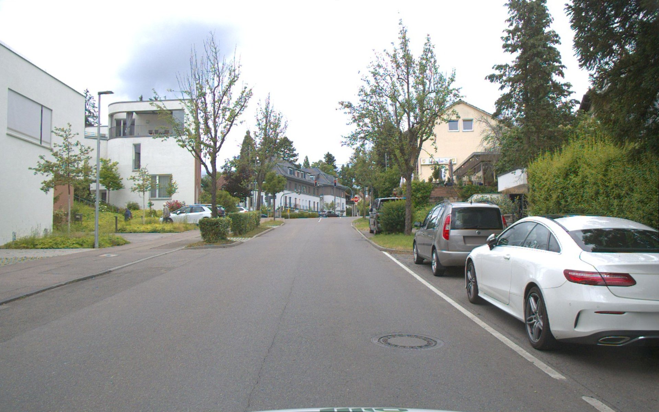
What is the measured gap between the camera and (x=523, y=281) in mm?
6740

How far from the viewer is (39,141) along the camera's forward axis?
26170mm

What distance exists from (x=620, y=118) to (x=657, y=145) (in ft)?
6.05

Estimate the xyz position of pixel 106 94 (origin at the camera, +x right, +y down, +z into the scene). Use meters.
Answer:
(-9.13, -4.10, 22.12)

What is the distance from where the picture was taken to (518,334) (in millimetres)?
6866

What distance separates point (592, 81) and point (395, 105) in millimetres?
13991

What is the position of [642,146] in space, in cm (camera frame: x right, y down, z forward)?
(608, -105, 1096)

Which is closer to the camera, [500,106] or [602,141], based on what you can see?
[602,141]

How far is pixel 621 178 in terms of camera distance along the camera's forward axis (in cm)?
1143

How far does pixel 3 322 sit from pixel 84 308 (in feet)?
3.78

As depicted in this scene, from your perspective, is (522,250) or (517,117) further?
(517,117)

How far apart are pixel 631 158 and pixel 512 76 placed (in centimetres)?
1105

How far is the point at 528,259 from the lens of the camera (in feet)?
21.9

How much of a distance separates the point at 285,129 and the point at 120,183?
2295 cm

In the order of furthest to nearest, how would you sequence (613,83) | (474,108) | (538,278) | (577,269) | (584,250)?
(474,108), (613,83), (538,278), (584,250), (577,269)

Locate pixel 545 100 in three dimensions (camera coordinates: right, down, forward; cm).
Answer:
(793, -367, 2085)

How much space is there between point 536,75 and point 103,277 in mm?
17024

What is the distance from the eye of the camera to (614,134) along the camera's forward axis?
1105 centimetres

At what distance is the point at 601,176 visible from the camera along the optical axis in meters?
12.1

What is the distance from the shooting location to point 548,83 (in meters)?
22.0

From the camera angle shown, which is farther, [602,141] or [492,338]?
[602,141]

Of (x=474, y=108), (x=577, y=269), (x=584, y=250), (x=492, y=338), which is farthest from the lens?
(x=474, y=108)

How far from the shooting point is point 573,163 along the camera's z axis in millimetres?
13470
